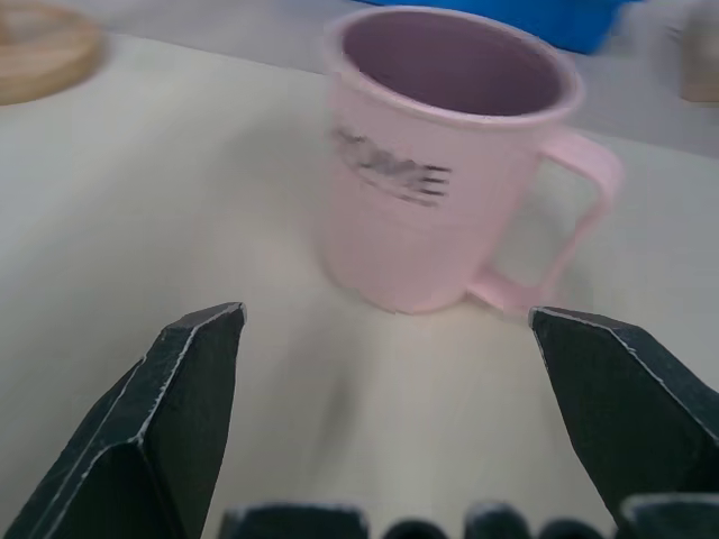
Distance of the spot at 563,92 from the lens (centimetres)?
14.2 cm
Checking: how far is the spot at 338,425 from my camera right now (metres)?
0.154 m
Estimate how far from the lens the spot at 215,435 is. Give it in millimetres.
77 mm
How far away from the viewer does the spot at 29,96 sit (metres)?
0.259 m
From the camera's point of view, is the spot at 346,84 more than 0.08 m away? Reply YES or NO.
YES
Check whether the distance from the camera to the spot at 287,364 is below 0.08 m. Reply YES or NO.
NO
